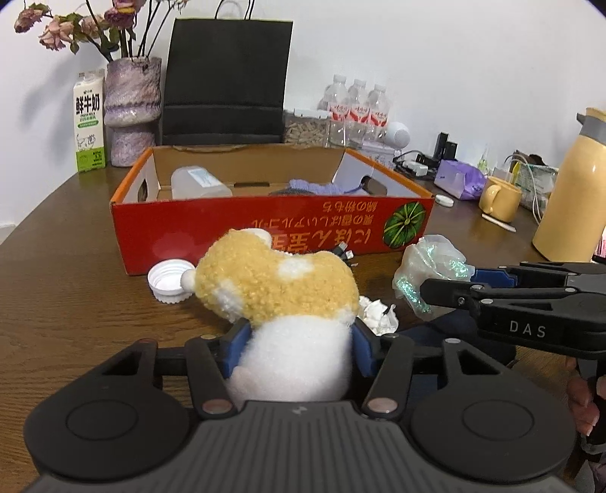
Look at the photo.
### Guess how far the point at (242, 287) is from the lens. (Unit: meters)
0.148

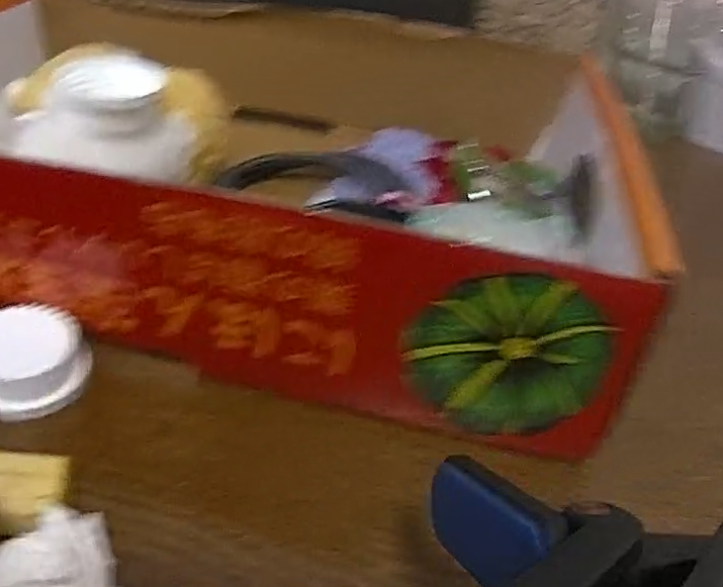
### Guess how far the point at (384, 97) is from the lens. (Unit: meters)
0.412

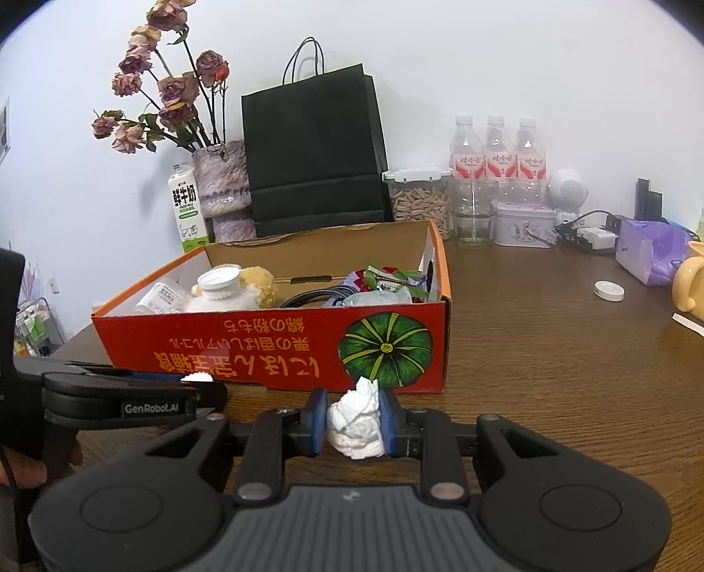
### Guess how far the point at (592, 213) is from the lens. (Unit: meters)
0.518

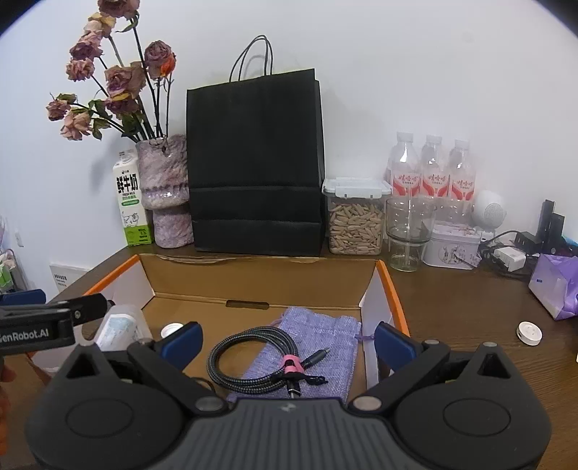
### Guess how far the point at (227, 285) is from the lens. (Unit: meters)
0.347

